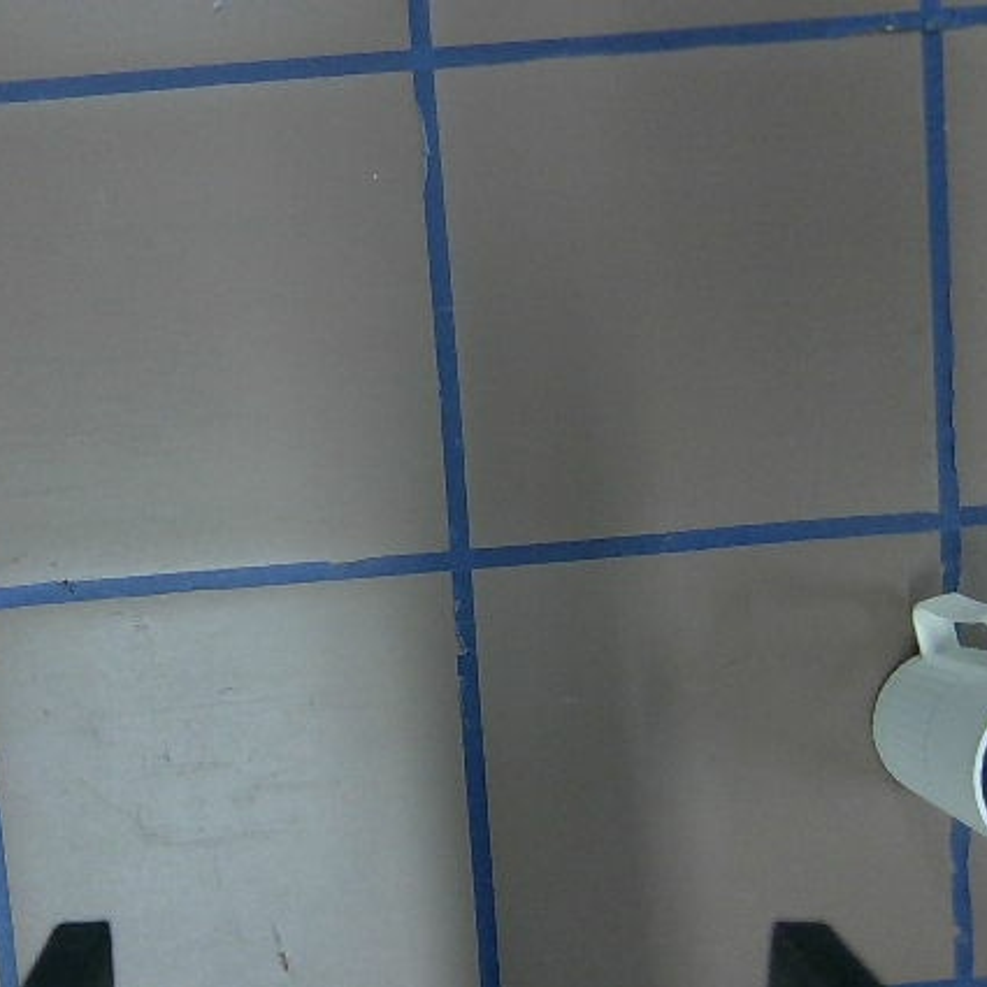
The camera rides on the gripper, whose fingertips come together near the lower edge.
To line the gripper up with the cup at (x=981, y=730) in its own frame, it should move 9.7 in to the right and 1.8 in down.
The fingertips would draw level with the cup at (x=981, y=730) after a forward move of 11.2 in.
